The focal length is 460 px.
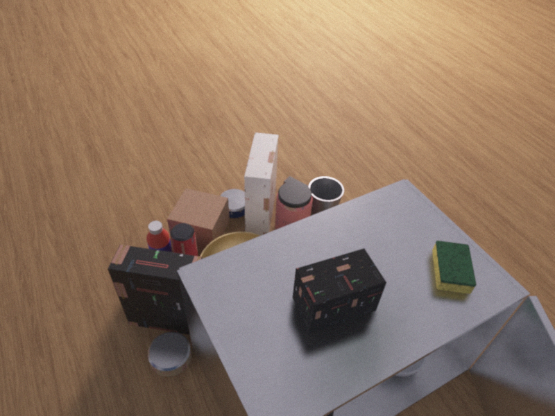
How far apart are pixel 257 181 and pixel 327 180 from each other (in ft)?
0.784

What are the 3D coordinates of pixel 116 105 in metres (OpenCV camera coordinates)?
(-0.551, -0.354, 1.565)

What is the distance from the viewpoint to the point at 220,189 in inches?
51.13

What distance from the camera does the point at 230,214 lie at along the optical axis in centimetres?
120.9

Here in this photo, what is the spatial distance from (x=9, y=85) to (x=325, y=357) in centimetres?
154.7

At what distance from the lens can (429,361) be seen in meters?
0.954

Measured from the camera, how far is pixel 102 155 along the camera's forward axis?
1.380 metres

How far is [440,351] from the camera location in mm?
970

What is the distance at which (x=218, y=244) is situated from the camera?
110.4 centimetres

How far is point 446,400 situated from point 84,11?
2.094m

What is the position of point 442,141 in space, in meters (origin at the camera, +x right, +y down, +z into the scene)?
(0.543, -0.217, 1.494)

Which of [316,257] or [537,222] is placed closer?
[316,257]

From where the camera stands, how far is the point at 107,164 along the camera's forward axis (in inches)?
53.26

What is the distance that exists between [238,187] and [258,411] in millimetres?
782

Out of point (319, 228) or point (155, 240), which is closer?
point (319, 228)

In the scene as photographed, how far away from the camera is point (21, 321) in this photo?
39.05 inches

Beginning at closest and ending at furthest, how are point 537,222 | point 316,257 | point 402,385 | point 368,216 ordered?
point 316,257 < point 368,216 < point 402,385 < point 537,222

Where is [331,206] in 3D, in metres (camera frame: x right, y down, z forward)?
(0.136, -0.004, 1.150)

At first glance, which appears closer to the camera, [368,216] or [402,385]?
[368,216]

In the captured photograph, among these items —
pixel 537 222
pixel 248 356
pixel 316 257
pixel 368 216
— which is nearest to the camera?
pixel 248 356

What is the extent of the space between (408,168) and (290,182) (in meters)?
0.453

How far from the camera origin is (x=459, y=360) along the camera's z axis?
0.959 meters

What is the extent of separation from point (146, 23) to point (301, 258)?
1.634 meters
